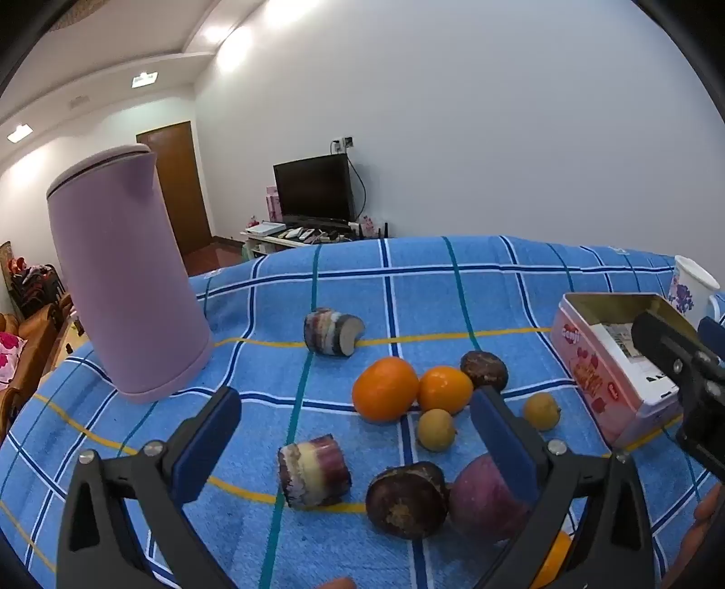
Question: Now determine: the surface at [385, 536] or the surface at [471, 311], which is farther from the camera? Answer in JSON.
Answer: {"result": "surface at [471, 311]"}

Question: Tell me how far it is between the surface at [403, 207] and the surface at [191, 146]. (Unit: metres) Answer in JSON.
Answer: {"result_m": 3.7}

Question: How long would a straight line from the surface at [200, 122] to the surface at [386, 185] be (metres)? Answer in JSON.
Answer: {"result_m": 3.4}

